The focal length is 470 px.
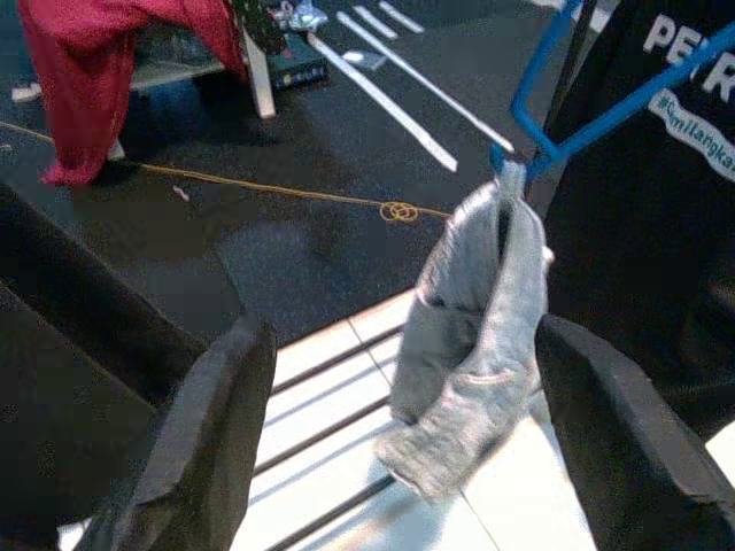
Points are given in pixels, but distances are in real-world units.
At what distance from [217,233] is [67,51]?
45.9 cm

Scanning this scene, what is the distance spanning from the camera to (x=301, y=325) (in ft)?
3.115

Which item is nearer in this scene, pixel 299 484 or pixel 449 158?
pixel 299 484

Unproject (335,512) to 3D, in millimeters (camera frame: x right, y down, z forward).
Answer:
(-57, 376, 732)

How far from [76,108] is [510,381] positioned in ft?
3.626

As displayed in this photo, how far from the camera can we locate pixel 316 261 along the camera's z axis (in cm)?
105.2

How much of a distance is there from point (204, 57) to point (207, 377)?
133.4 cm

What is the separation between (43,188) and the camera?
1.146 metres

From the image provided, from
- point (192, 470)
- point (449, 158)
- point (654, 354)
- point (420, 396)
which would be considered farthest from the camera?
point (449, 158)

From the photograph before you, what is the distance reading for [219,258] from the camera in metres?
1.040

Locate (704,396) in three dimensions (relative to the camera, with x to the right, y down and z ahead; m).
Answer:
(0.367, 0.133, 0.509)

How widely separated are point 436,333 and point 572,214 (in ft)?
1.204

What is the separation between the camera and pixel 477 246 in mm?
311

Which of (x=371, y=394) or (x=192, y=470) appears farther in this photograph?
(x=371, y=394)

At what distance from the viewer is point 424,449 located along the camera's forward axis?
0.379 m

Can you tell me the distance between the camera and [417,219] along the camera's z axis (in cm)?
113.7

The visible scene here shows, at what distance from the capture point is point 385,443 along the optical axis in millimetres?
405

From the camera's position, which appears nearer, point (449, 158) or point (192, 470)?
point (192, 470)

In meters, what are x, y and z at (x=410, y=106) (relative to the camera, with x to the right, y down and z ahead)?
(0.120, -0.527, 1.433)

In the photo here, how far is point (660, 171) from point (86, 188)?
4.029ft

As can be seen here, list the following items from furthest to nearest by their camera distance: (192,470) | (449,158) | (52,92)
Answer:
(449,158) > (52,92) > (192,470)

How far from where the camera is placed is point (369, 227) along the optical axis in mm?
1117

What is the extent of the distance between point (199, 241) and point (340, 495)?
25.03 inches
